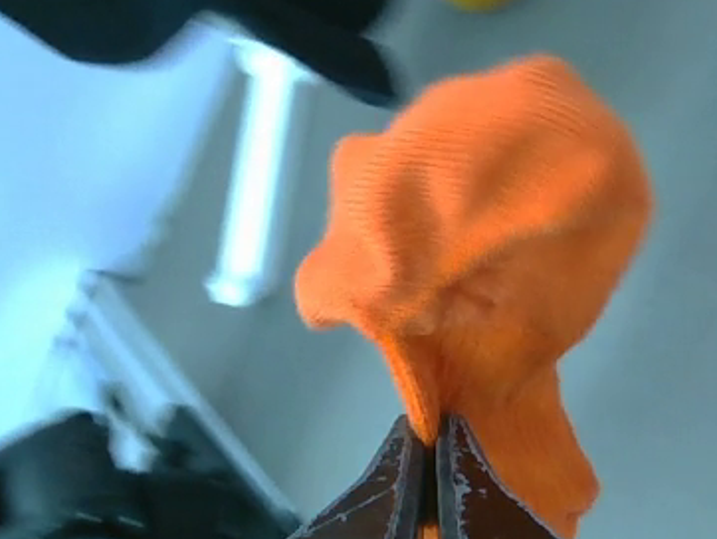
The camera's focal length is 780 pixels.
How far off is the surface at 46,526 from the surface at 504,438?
328 mm.
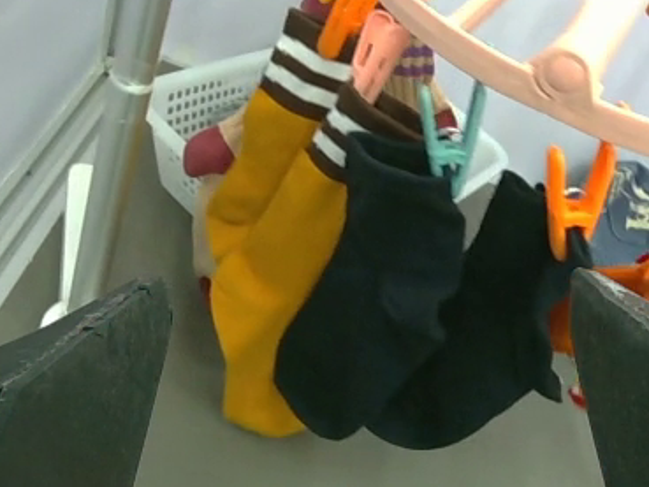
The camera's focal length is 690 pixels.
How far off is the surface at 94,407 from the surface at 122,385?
12 mm.
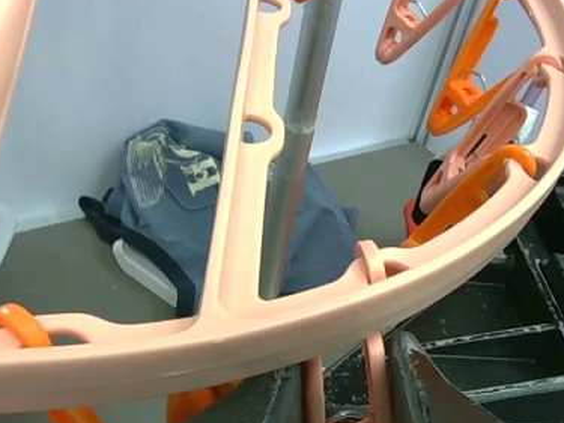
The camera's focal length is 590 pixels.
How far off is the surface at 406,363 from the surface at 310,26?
297 mm.
